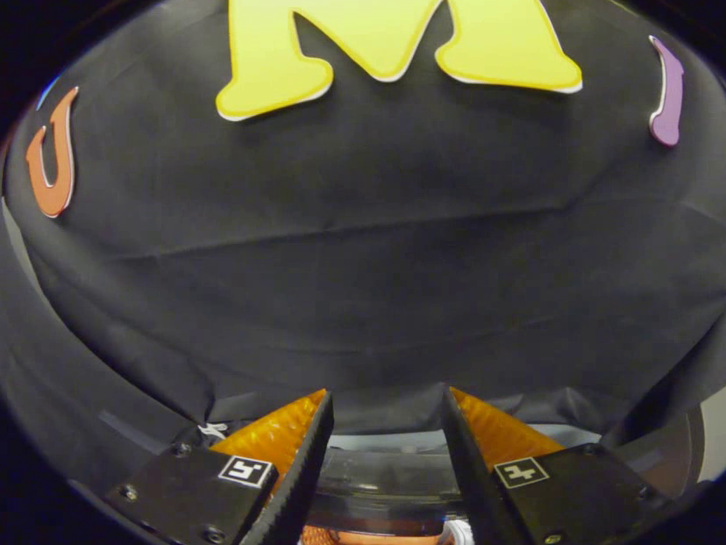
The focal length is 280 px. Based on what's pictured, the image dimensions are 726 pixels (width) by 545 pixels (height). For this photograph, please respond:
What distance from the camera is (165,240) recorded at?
34.9 cm

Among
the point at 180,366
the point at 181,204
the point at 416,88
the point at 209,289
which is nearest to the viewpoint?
the point at 416,88

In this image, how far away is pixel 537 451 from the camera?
6.8 centimetres

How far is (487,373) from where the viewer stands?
0.609m

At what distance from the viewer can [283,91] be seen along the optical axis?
20.4 cm

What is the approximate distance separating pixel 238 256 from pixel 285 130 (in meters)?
0.209

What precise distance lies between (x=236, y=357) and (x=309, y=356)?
8.01 inches

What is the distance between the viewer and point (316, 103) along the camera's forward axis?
0.218 metres

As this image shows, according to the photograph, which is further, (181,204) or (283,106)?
(181,204)

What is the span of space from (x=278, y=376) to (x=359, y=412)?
244 millimetres

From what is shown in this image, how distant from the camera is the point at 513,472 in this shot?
55 millimetres

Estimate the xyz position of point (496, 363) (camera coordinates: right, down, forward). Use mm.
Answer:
(307, 244, 573)

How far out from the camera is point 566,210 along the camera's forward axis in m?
0.282

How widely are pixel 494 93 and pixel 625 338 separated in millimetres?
762

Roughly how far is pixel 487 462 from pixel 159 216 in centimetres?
45.1

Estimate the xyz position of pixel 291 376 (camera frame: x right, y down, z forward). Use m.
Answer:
(-0.186, 0.295, 0.653)

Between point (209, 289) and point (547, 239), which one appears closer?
point (547, 239)

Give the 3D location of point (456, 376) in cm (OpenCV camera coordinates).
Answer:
(22.3, 28.9, 61.8)

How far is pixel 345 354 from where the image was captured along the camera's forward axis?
1.823ft

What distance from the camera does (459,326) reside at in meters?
0.469

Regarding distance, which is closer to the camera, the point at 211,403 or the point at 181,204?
the point at 181,204

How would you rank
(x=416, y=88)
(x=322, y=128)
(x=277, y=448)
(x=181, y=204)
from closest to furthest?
(x=277, y=448)
(x=416, y=88)
(x=322, y=128)
(x=181, y=204)

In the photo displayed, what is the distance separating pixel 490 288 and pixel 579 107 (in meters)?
0.322
